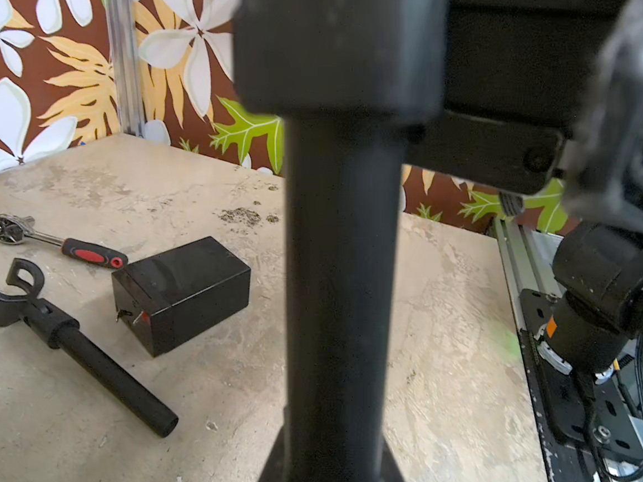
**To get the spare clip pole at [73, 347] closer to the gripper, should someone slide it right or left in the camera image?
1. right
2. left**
1.

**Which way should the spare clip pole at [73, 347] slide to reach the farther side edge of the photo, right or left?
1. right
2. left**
1.

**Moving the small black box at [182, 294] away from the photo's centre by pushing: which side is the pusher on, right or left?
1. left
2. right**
2.

